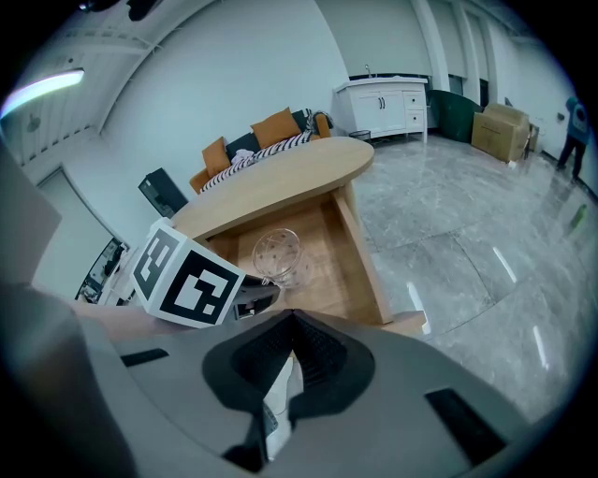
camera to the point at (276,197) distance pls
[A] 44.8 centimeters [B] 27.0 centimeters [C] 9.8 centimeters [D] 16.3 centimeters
B
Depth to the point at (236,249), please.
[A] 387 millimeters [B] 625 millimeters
A
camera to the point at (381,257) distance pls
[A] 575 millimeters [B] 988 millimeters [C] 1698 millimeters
A
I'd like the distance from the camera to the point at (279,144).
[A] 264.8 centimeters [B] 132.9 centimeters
B
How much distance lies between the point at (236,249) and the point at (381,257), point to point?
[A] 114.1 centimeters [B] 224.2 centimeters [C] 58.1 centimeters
C
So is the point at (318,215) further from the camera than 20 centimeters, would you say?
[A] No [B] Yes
B
